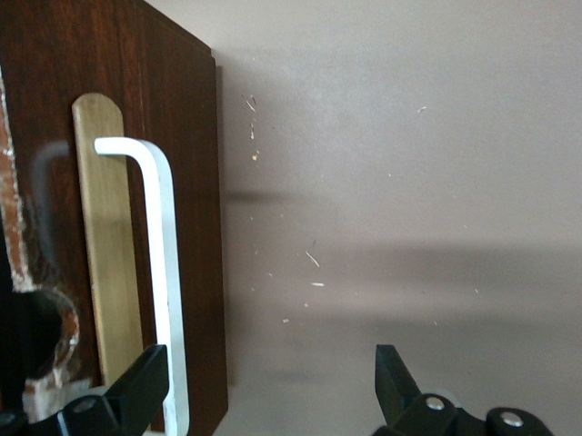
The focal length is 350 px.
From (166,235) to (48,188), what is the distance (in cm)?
5.2

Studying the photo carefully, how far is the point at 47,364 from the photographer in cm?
15.0

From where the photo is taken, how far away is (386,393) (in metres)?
0.13

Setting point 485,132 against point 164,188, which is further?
point 485,132

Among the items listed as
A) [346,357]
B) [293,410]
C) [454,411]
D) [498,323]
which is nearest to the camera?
[454,411]

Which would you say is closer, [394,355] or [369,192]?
[394,355]

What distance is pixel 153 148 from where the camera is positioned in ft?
0.55

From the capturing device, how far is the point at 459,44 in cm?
25.8

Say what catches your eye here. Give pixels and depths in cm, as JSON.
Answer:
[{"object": "white U-shaped handle", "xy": [164, 282], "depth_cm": 17.3}]

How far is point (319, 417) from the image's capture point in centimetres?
33.2

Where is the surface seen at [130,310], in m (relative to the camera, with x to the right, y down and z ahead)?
(-0.087, 0.047, 0.187)

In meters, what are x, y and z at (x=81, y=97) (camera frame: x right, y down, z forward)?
(-0.096, -0.056, 0.158)

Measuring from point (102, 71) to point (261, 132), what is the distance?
0.482 feet

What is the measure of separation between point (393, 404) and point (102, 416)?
0.302ft

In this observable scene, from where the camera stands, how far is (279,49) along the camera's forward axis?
0.29 metres

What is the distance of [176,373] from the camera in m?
0.18

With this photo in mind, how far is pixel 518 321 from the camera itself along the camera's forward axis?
0.910 feet

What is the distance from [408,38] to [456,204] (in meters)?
0.13
